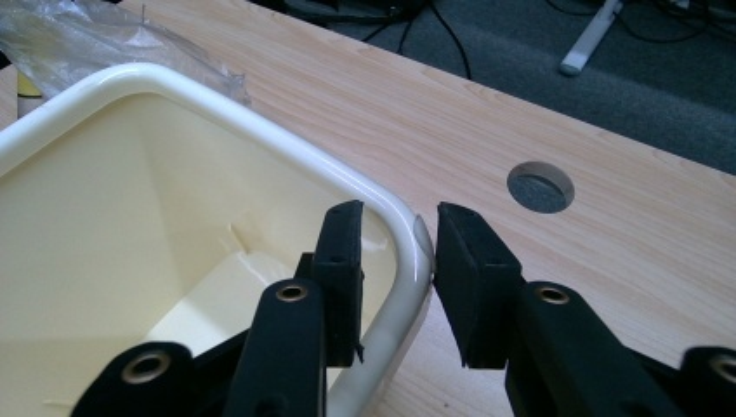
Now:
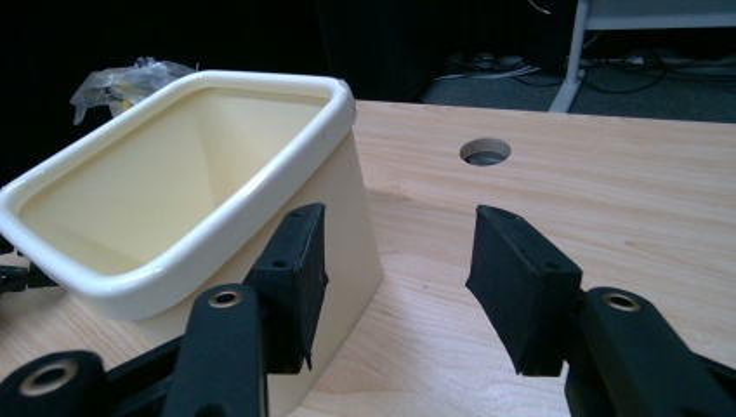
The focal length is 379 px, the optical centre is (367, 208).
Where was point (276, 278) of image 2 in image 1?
on the gripper
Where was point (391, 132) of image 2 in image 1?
[419, 120]
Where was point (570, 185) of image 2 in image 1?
[644, 274]
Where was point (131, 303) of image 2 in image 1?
out of view
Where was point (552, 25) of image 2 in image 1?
out of view
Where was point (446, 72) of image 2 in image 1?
out of view
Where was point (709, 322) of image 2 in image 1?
out of view
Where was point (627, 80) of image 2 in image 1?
[664, 26]
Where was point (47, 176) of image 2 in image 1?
out of view
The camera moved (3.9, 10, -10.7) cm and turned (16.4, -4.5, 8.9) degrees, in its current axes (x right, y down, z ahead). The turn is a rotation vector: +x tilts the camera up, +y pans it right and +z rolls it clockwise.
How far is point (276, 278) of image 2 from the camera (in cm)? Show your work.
Match in image 1: it moves with the camera, so can't triangulate
Depth by eye ≈ 7.1 cm
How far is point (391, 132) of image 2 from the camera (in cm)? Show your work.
Match in image 1: (419, 120)
Lens distortion: small
Without the rotation = (419, 120) rotated by (-16.4, 4.5, -8.9) degrees = (442, 220)
Disparity in y = 220 − 132 = 88 px
Pixels from centre = 220 − 208 = 12 px
Depth = (focal length × move down − pixels from centre × move ahead) ÷ disparity = (379 × 10 − 12 × (-10.7)) ÷ 88 = (3790 − (-128.4)) ÷ 88 = 3918.4 ÷ 88 = 44.5 cm
